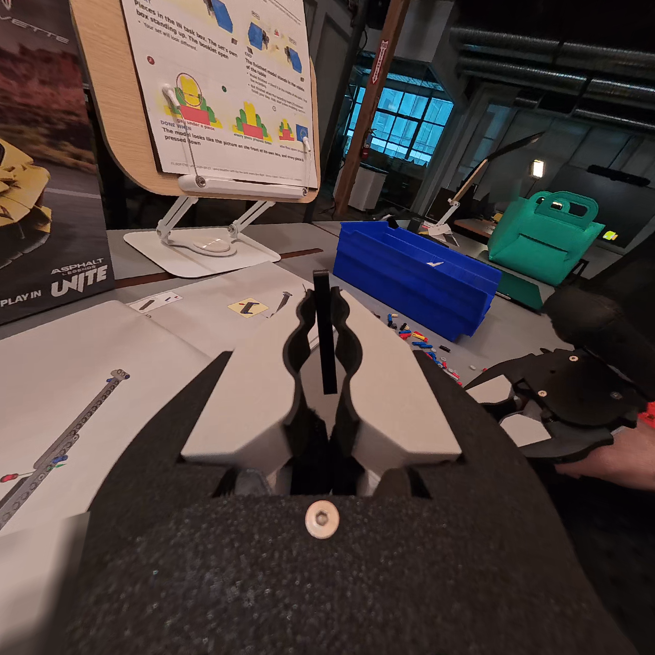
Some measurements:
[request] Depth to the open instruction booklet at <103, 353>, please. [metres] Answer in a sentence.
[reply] The open instruction booklet at <103, 353> sits about 0.241 metres away.
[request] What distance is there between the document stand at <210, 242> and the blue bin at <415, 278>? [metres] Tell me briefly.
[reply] Best guess: 0.365 metres.
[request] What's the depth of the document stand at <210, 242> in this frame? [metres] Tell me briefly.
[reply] Estimated at 0.497 metres.
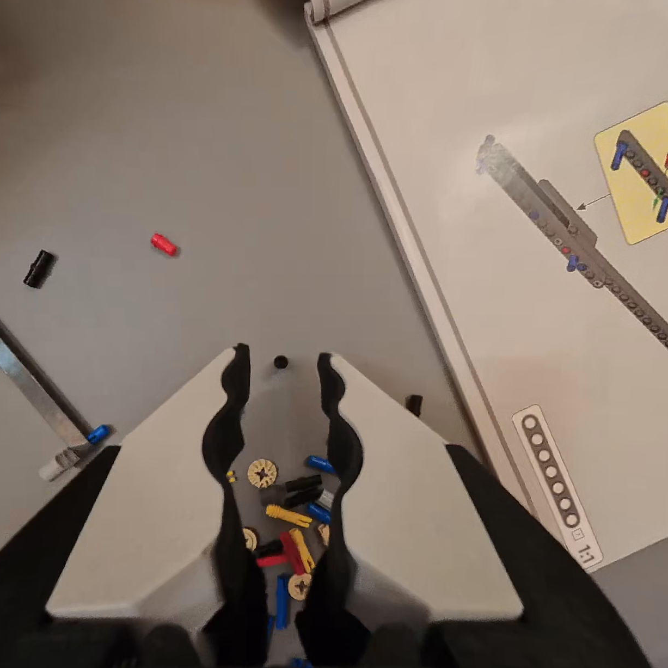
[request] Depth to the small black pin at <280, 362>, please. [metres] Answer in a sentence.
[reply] The small black pin at <280, 362> sits about 0.186 metres away.
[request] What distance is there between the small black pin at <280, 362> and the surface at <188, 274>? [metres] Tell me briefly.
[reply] Best guess: 0.055 metres.
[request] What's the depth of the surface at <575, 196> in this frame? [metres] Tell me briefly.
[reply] Estimated at 0.210 metres.
